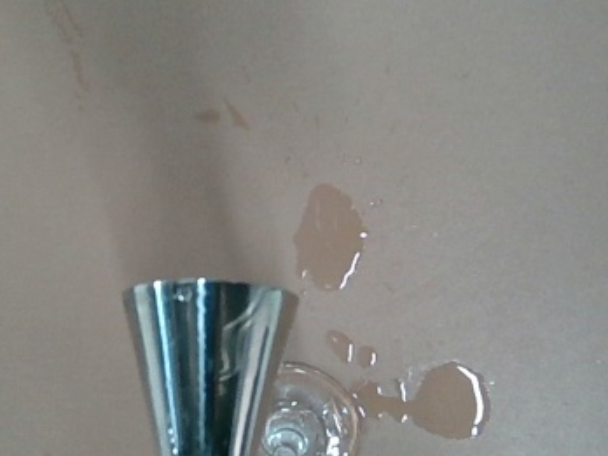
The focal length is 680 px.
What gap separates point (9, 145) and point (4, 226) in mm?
42

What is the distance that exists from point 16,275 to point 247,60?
6.52 inches

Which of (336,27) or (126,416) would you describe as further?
(126,416)

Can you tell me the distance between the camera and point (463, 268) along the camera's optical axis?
1.068 ft

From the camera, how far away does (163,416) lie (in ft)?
0.45

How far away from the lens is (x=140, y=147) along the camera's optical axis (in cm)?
33.3

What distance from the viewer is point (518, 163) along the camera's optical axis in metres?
0.32

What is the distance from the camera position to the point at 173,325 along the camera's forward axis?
0.448 ft

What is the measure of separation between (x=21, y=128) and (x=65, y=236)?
59 mm

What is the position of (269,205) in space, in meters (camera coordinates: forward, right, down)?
(0.331, -0.017, -0.011)

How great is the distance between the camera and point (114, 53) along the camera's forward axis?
1.076 feet

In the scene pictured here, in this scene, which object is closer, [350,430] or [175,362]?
[175,362]

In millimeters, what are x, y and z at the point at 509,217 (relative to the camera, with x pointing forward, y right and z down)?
(320, 94, -4)

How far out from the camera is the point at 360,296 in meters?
0.33

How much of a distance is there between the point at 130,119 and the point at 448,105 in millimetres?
151

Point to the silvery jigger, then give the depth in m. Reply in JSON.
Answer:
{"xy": [208, 388], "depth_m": 0.136}

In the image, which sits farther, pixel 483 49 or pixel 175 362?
pixel 483 49

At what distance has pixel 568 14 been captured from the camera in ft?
1.00
